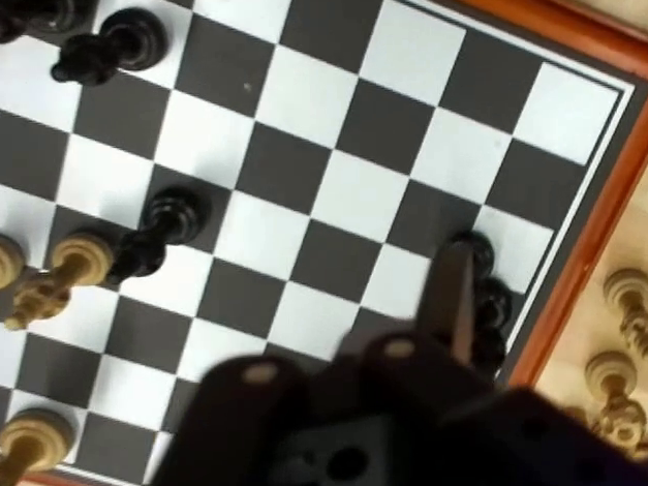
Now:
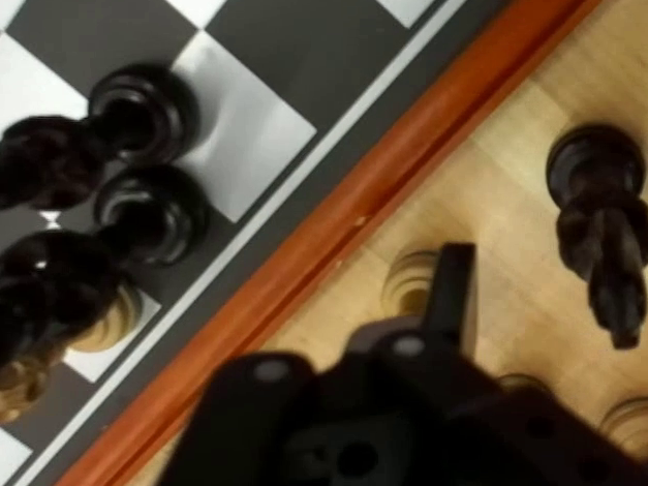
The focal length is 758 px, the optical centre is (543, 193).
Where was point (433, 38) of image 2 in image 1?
[598, 165]
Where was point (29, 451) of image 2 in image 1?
hidden
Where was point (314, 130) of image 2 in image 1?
[552, 231]
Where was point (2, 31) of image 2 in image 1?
[384, 243]
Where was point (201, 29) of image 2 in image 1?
[482, 204]
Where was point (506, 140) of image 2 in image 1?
[645, 196]
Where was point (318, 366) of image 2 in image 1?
[582, 355]
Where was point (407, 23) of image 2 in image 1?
[583, 163]
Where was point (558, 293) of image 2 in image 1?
out of view
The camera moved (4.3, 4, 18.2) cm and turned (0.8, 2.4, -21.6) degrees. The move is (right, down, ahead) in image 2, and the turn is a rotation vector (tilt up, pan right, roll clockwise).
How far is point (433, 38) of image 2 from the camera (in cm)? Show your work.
In image 1: (598, 165)
Lens distortion: small
Without the rotation = (598, 165) rotated by (-0.8, -2.4, 21.6) degrees = (571, 192)
Parallax in y = 192 − 38 = 154 px
Pixels from centre = 192 − 193 = -1 px
Depth = (focal length × move down − pixels from centre × move ahead) / parallax = (758 × 4 − (-1) × 18.2) / 154 = (3032 − (-18.2)) / 154 = 3050.2 / 154 = 19.8 cm
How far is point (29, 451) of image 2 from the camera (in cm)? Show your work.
In image 1: hidden, so can't triangulate
Depth by eye ≈ 25.3 cm
